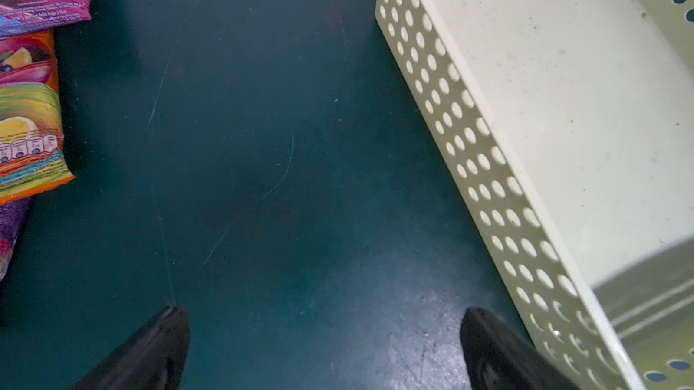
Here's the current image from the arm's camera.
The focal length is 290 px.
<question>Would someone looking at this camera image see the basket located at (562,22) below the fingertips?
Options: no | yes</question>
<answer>no</answer>
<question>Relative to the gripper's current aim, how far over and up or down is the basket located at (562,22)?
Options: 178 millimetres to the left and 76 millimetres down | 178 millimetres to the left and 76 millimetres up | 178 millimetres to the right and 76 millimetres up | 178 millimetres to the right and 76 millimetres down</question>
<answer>178 millimetres to the right and 76 millimetres up</answer>
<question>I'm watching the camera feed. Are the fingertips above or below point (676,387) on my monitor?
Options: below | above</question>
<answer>above</answer>
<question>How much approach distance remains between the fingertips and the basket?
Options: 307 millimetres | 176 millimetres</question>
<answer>176 millimetres</answer>
